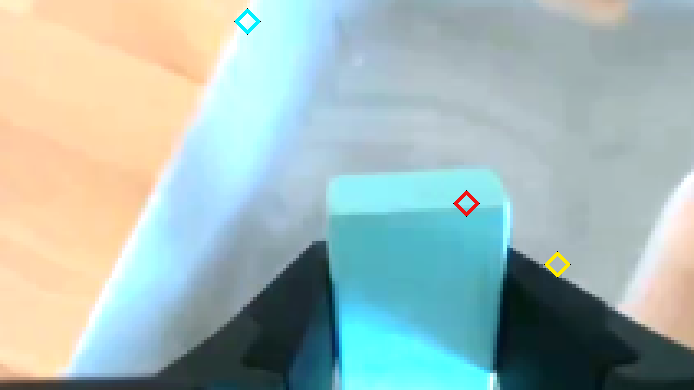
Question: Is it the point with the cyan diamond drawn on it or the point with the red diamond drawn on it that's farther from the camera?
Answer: the point with the cyan diamond drawn on it

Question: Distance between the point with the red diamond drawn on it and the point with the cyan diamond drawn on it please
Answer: 5.1 in

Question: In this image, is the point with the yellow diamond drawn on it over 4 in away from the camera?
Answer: yep

